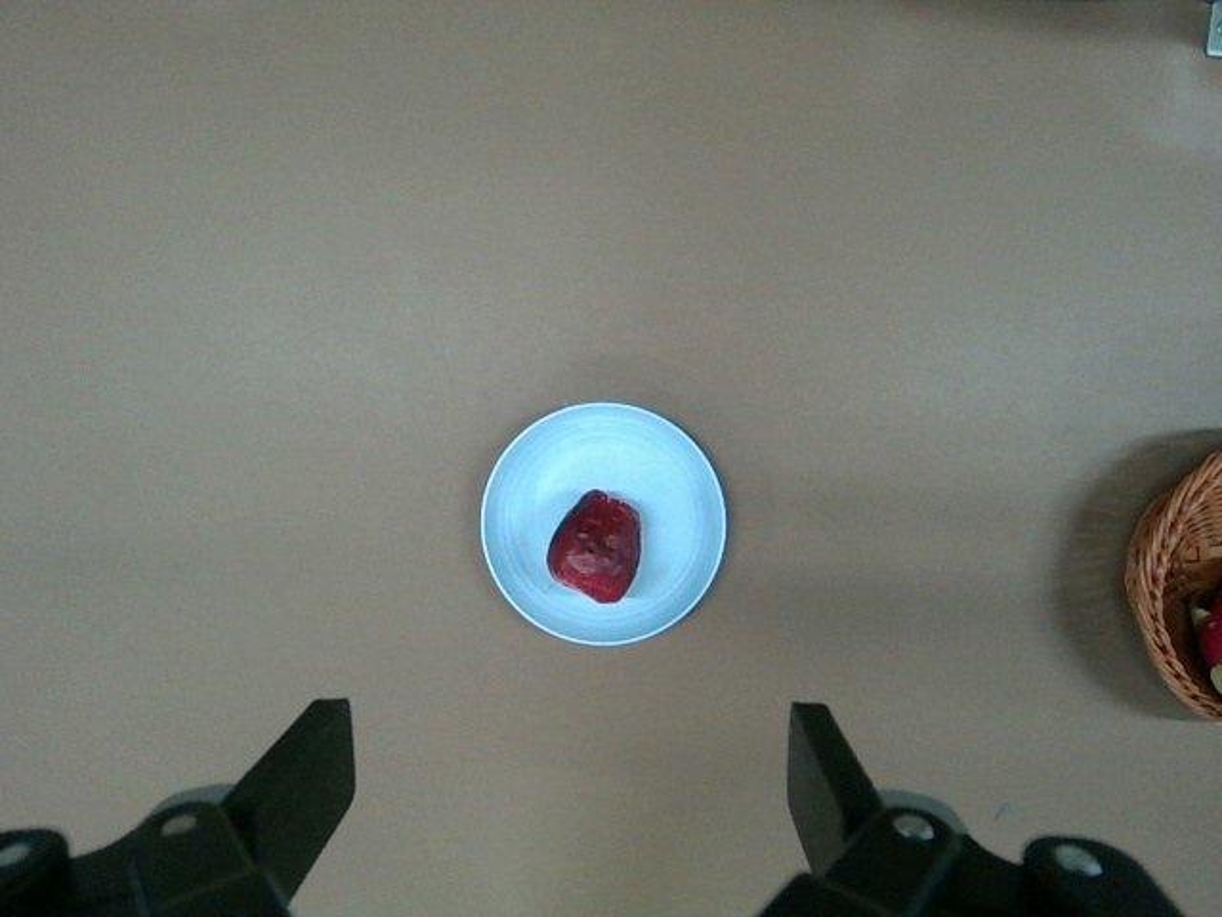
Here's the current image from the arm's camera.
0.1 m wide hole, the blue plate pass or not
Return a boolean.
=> false
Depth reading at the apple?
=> about 0.541 m
